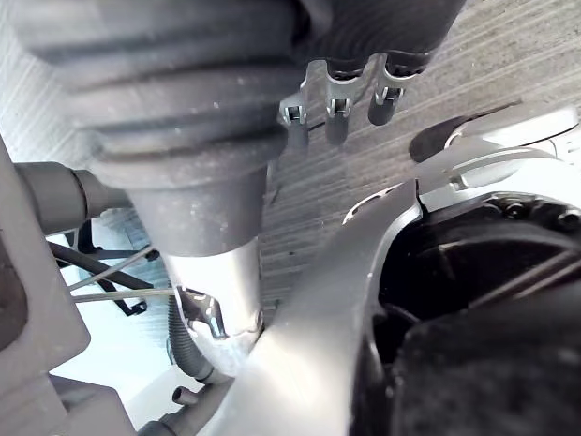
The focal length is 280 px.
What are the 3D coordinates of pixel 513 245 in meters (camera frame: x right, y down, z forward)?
(0.062, 0.008, 0.081)

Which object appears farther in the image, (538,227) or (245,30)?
(538,227)

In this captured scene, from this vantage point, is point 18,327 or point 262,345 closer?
point 262,345

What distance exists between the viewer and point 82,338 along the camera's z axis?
0.829ft

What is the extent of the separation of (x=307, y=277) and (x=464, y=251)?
0.047 meters

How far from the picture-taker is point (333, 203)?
0.679 metres

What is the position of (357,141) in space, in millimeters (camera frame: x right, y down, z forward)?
(145, -167, 634)

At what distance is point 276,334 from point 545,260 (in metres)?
0.073

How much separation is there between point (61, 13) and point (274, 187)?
0.714 m

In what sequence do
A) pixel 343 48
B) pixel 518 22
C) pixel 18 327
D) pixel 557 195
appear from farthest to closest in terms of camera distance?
pixel 518 22, pixel 18 327, pixel 557 195, pixel 343 48

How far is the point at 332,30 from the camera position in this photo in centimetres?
6.5

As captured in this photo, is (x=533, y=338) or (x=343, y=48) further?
(x=343, y=48)

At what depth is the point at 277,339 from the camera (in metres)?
0.059

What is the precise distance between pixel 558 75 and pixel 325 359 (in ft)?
2.142

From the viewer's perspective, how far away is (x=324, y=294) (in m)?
0.064

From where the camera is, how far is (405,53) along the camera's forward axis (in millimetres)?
92

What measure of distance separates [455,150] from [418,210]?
2.99 inches

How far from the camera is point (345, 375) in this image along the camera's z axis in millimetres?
49

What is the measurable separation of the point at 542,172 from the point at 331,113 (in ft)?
0.384

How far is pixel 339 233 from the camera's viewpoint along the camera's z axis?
0.275 ft

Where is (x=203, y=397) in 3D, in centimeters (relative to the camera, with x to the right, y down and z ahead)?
(-14.9, 30.7, 47.0)

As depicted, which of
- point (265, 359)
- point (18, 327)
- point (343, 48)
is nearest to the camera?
point (265, 359)

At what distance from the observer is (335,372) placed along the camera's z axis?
5.0cm
